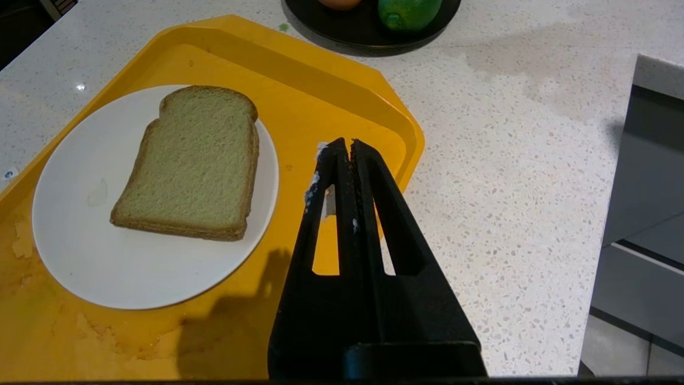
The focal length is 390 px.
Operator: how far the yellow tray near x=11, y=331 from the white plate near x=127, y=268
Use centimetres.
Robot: 9.7
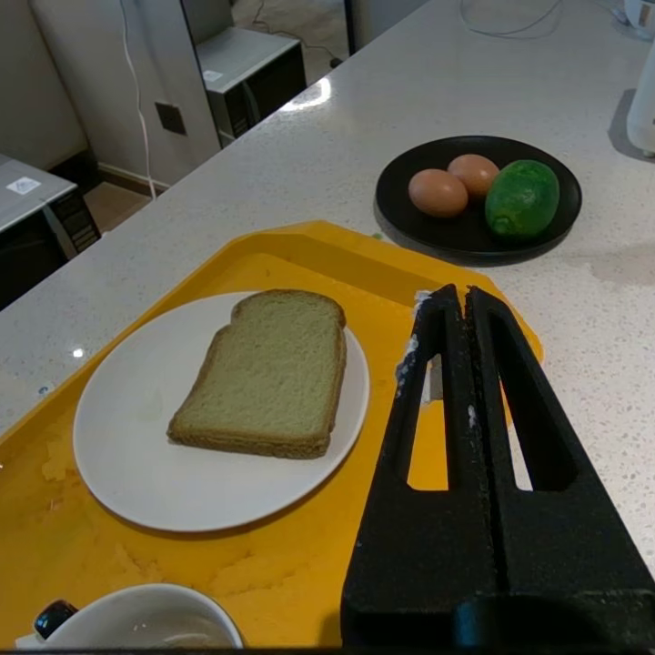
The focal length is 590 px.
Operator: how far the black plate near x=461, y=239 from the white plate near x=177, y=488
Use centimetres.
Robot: 32.3
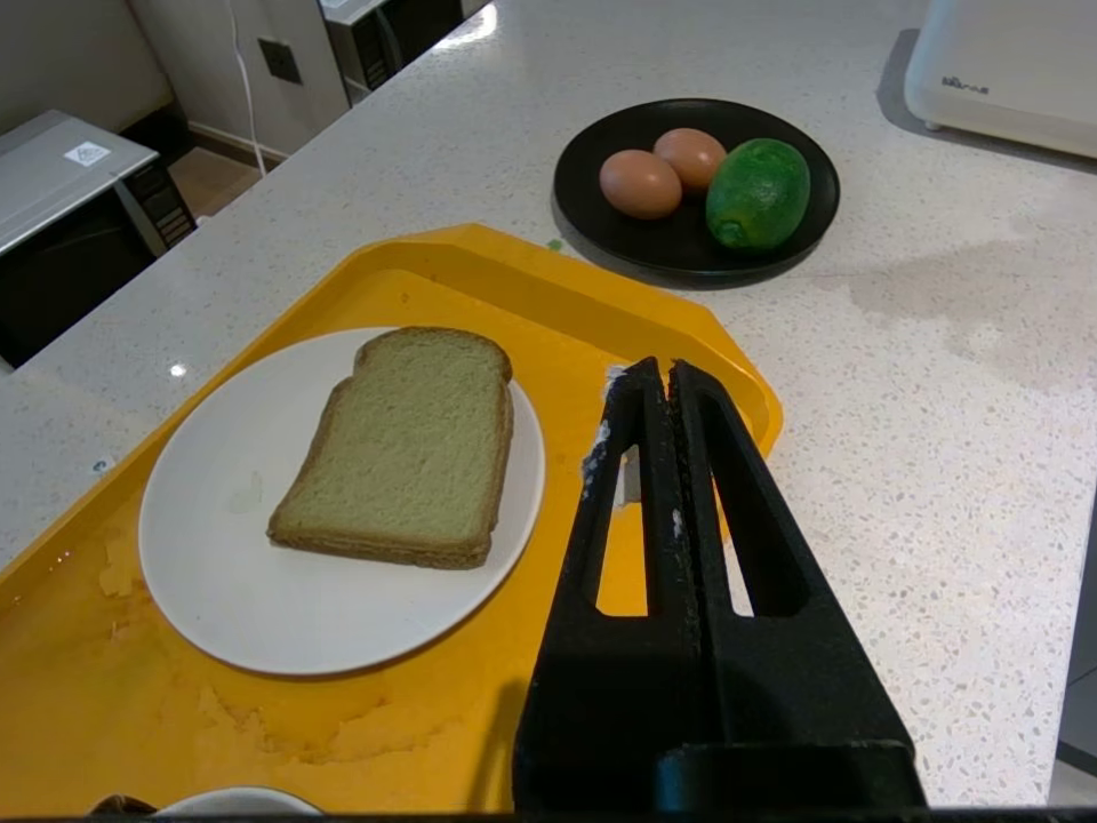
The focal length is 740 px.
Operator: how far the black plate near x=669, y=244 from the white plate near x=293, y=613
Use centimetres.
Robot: 32.8
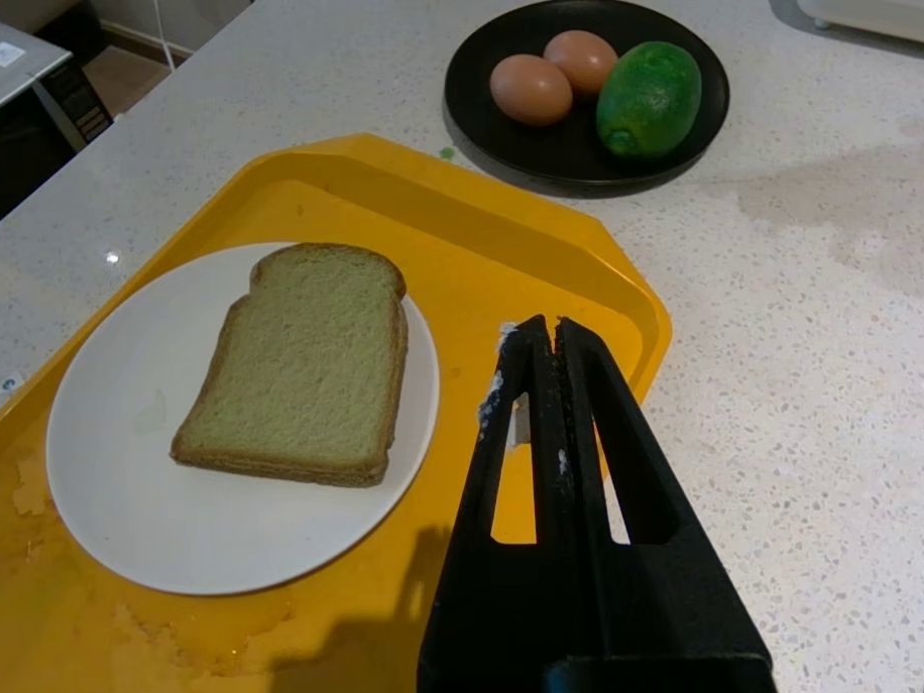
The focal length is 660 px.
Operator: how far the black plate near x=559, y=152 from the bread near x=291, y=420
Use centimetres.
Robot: 25.9
